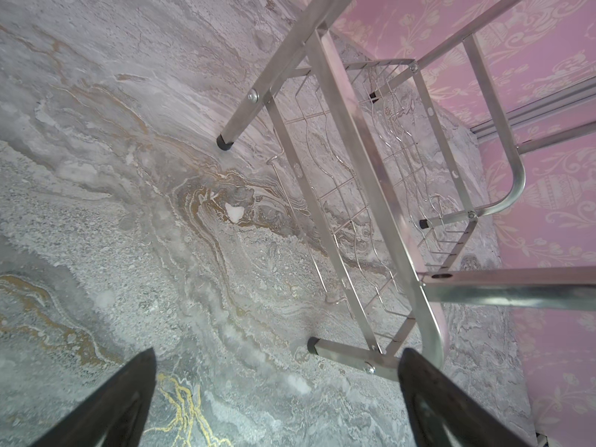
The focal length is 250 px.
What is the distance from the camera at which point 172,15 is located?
24.6 cm

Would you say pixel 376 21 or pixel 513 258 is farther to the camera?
pixel 513 258

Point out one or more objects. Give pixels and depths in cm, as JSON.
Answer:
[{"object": "dish rack", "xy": [523, 289], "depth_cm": 12.4}]

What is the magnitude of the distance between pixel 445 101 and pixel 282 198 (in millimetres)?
604

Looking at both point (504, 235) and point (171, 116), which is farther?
point (504, 235)

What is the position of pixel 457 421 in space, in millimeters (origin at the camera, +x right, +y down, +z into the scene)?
(42, 50, 72)

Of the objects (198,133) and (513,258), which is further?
(513,258)

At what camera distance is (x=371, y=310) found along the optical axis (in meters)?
0.352

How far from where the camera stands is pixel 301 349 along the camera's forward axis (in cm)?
27.2

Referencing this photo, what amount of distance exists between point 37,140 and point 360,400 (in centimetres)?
39.4

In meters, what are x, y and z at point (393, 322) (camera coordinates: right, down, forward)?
(0.136, 0.134, 0.377)

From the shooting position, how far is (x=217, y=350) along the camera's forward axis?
218 mm

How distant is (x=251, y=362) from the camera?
0.771 ft

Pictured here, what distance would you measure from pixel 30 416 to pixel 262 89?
25.0 centimetres

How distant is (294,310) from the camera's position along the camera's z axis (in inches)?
10.85

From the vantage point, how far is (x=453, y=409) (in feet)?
0.241

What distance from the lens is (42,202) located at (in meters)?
0.160

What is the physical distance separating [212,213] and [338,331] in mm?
199
